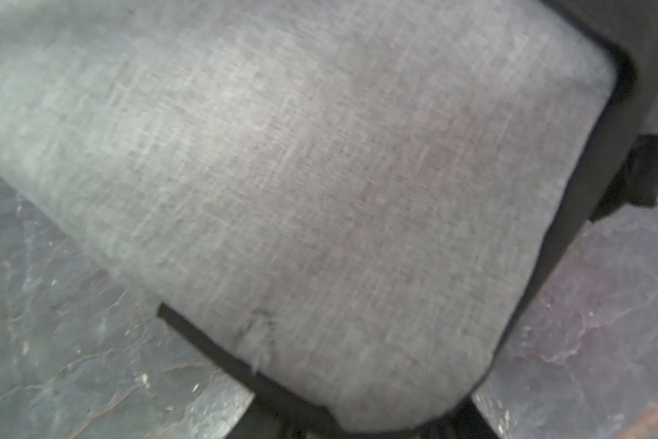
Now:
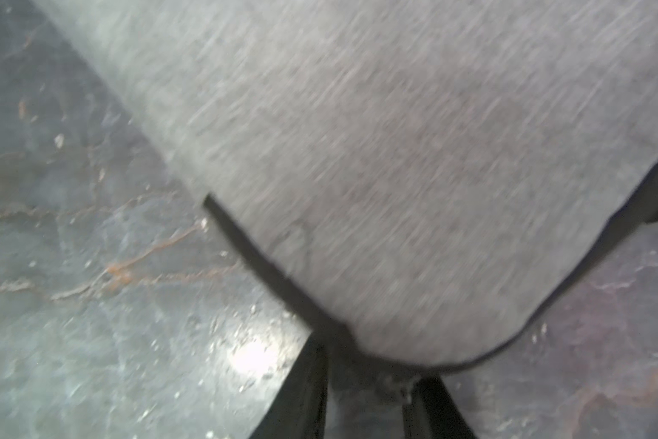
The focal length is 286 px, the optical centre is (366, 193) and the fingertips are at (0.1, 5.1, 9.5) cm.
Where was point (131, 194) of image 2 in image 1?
[61, 362]
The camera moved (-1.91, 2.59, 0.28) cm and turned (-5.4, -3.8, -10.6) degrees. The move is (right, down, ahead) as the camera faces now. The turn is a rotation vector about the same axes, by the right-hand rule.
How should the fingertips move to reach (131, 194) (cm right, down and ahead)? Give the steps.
Match in image 1: (61, 362)
Lens distortion: small, but non-square pixels can throw off triangulation
Depth ≈ 11.1 cm
Right of the camera = (x − centre x) × depth / focal length = (131 − 366) × 11.1 / 286 = -9.1 cm
Down from the camera = (y − centre y) × depth / focal length = (194 − 193) × 11.1 / 286 = 0.0 cm
From the fingertips = (right, down, depth) − fingertips = (-9.1, 0.0, 11.1) − (0.1, 5.1, 9.5) = (-9.2, -5.1, 1.6) cm
Between the fingers? no
